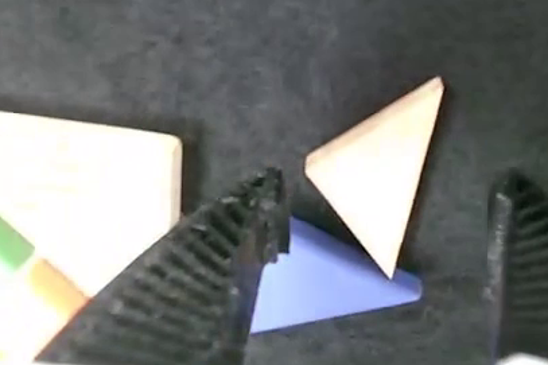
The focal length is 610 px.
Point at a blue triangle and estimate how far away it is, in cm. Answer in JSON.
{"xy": [317, 282], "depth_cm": 14.8}
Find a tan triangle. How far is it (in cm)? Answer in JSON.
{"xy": [368, 170], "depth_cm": 13.4}
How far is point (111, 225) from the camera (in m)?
0.152
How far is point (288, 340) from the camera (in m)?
0.166
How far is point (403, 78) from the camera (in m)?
0.132
